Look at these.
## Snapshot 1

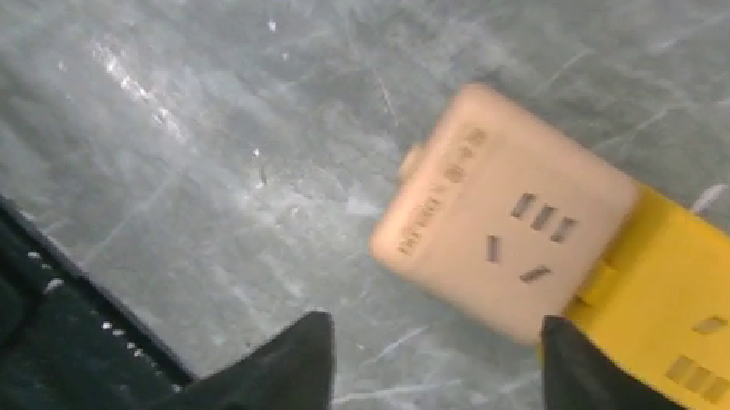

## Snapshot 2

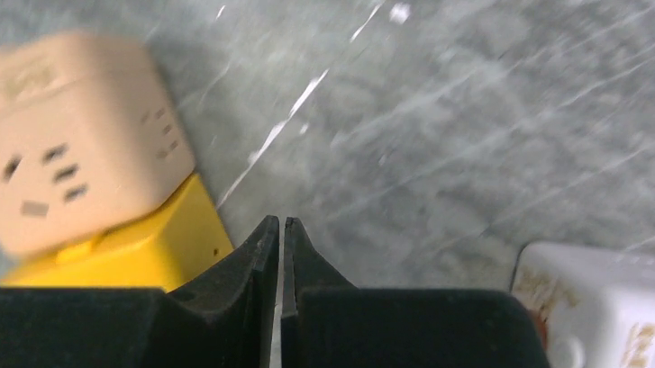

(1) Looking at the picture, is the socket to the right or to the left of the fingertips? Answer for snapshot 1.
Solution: right
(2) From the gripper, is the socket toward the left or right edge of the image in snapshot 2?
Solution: left
